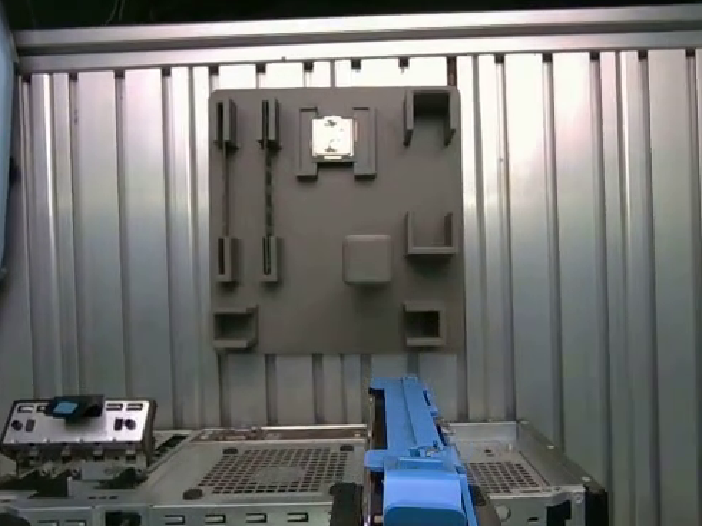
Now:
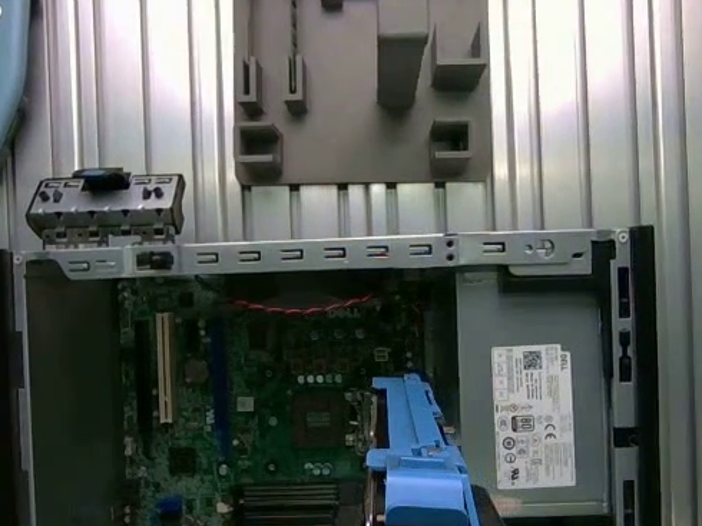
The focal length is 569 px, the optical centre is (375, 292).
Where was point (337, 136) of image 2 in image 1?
[312, 308]
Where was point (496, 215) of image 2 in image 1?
[468, 384]
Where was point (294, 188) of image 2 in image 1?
[269, 357]
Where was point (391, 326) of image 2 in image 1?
hidden
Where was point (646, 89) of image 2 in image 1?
[617, 260]
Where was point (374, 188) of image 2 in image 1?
[348, 358]
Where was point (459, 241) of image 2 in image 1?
hidden
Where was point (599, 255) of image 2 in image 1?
[553, 516]
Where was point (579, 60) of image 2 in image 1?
[551, 231]
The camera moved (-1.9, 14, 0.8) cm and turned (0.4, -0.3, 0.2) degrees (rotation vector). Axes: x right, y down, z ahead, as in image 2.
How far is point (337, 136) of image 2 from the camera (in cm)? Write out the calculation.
In image 1: (312, 308)
Lens distortion: small
Corrected for the turn = (312, 308) rotated by (-0.4, 0.3, -0.2) degrees = (315, 312)
Parallax in y = 312 - 136 = 176 px
Pixels from centre = 312 - 292 = 20 px
Depth = (focal length * move down - pixels from centre * move ahead) / parallax = (569 * 14 - 20 * 0.8) / 176 = (7966 - 16) / 176 = 7950 / 176 = 45.2 cm
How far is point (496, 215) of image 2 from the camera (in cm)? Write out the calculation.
In image 1: (468, 384)
Lens distortion: small
Corrected for the turn = (468, 384) rotated by (-0.4, 0.3, -0.2) degrees = (471, 388)
Parallax in y = 388 - 215 = 173 px
Pixels from centre = 388 - 292 = 96 px
Depth = (focal length * move down - pixels from centre * move ahead) / parallax = (569 * 14 - 96 * 0.8) / 173 = (7966 - 76.8) / 173 = 7889.2 / 173 = 45.6 cm
